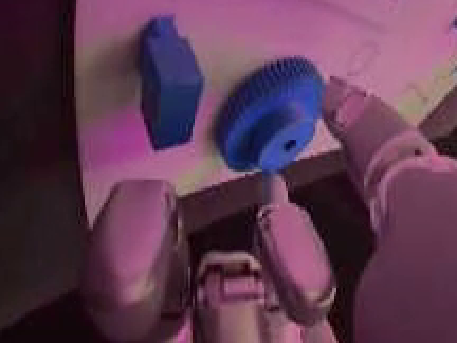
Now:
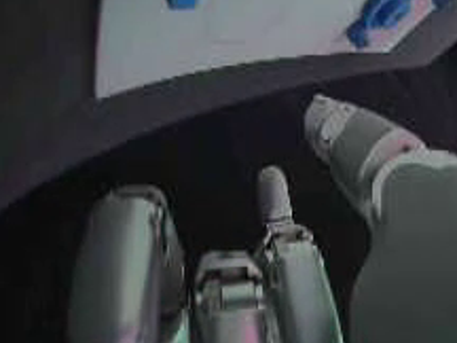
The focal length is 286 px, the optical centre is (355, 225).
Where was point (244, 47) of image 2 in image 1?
hidden
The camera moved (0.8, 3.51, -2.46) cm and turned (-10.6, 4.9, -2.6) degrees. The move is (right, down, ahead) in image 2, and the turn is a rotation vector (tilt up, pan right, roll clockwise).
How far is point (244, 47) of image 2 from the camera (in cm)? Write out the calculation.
Match in image 1: hidden, so can't triangulate
Depth ≈ 18.3 cm
